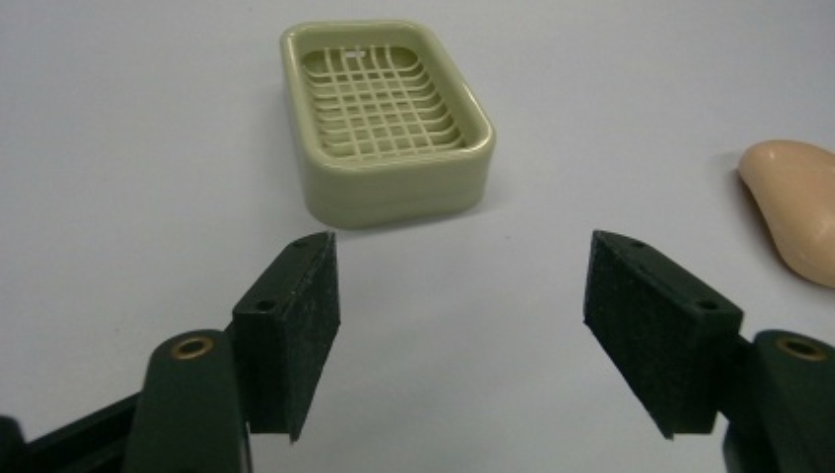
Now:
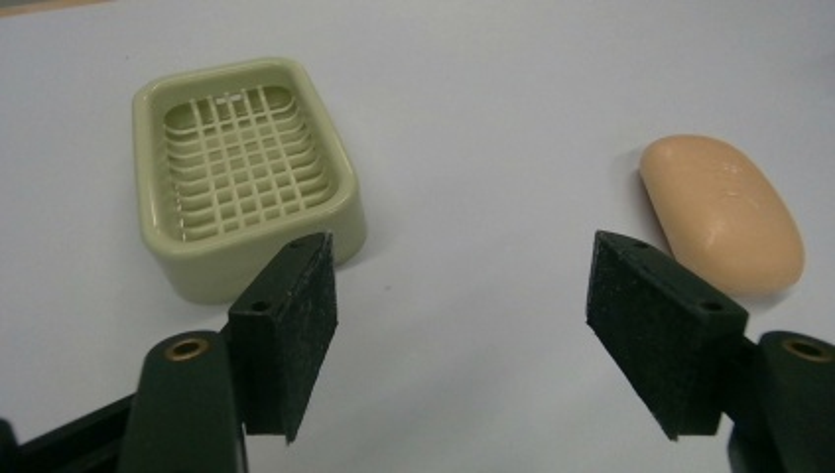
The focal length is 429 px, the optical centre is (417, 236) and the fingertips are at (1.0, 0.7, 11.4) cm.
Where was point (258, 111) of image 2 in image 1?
[385, 67]
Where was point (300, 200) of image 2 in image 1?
[431, 146]
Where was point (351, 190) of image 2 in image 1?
[488, 140]
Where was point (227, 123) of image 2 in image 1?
[357, 73]
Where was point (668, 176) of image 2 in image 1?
[774, 174]
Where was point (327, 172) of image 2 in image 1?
[460, 125]
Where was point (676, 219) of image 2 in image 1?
[783, 212]
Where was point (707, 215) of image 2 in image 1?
[818, 209]
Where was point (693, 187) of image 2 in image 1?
[801, 185]
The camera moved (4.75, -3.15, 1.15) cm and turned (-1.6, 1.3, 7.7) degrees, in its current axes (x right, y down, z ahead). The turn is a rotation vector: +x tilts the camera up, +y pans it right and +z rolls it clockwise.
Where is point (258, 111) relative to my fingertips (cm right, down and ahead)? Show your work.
Match in image 1: (385, 67)
Lens distortion: small
Corrected for the turn = (385, 67) rotated by (1.6, -1.3, -7.7) degrees = (351, 59)
Shift in x = 351 - 258 = 93 px
Pixels from centre = 351 - 417 = -66 px
Depth = (focal length * move right - pixels from centre * move ahead) / shift = (429 * 4.75 - (-66) * 1.15) / 93 = (2037.75 - (-75.9)) / 93 = 2113.65 / 93 = 22.7 cm
Right of the camera = (x - centre x) * depth / focal length = (258 - 417) * 22.7 / 429 = -8.4 cm
Down from the camera = (y - centre y) * depth / focal length = (111 - 236) * 22.7 / 429 = -6.6 cm
From the fingertips = (right, down, depth) - fingertips = (-8.4, -6.6, 22.7) - (1.0, 0.7, 11.4) = (-9.4, -7.3, 11.3) cm
Would closing now pinch that exact spot? no
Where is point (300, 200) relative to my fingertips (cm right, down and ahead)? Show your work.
Match in image 1: (431, 146)
Lens distortion: small
Corrected for the turn = (431, 146) rotated by (1.6, -1.3, -7.7) degrees = (408, 133)
Shift in x = 408 - 300 = 108 px
Pixels from centre = 408 - 417 = -9 px
Depth = (focal length * move right - pixels from centre * move ahead) / shift = (429 * 4.75 - (-9) * 1.15) / 108 = (2037.75 - (-10.35)) / 108 = 2048.1 / 108 = 19.0 cm
Right of the camera = (x - centre x) * depth / focal length = (300 - 417) * 19.0 / 429 = -5.2 cm
Down from the camera = (y - centre y) * depth / focal length = (200 - 236) * 19.0 / 429 = -1.6 cm
From the fingertips = (right, down, depth) - fingertips = (-5.2, -1.6, 19.0) - (1.0, 0.7, 11.4) = (-6.2, -2.3, 7.6) cm
Would closing now pinch that exact spot? no
